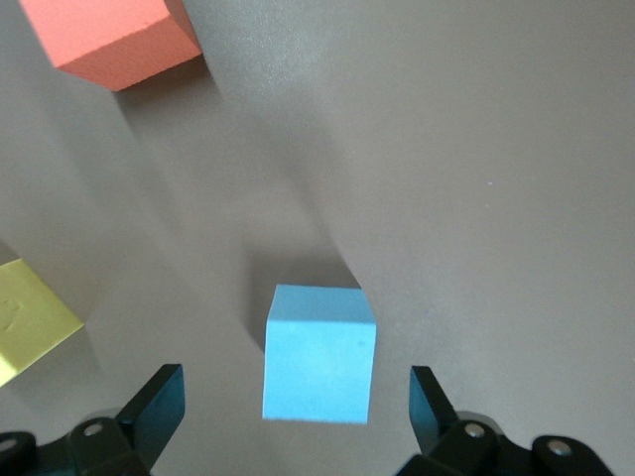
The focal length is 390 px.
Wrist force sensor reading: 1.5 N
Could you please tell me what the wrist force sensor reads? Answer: 1.5 N
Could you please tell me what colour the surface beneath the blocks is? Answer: The surface is grey.
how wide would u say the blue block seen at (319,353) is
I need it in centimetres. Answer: 6.0 centimeters.
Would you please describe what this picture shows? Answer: Several coloured blocks rest on a plain surface, with the dark fingers of a gripper visible along the bottom edge.
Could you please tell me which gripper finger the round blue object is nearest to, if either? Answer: The blue object is a cube, not round.
